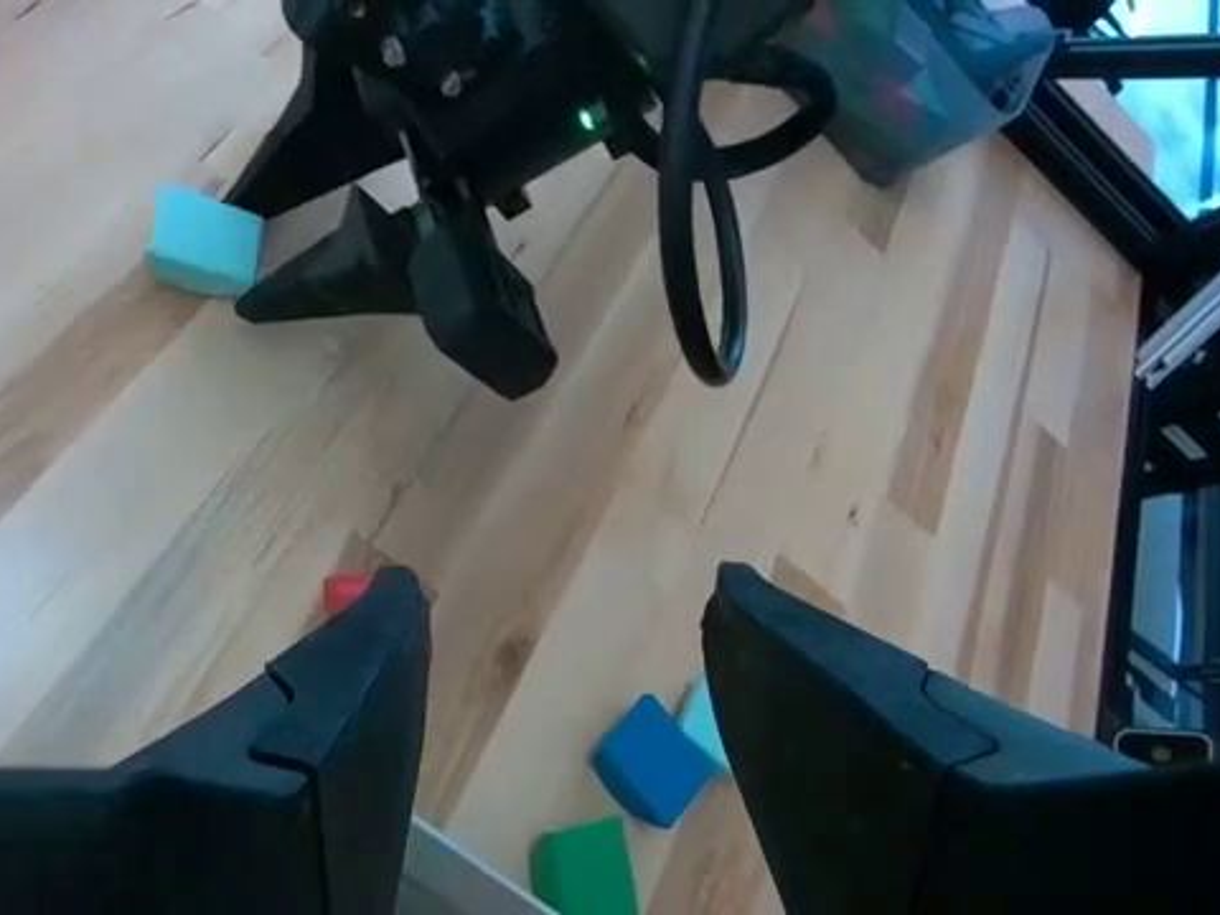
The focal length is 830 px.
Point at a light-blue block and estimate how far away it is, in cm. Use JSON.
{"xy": [207, 232], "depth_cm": 28.8}
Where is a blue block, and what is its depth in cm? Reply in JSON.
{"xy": [651, 766], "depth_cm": 30.2}
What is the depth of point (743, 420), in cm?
40.4
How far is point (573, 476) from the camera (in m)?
0.349
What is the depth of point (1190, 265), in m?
0.621
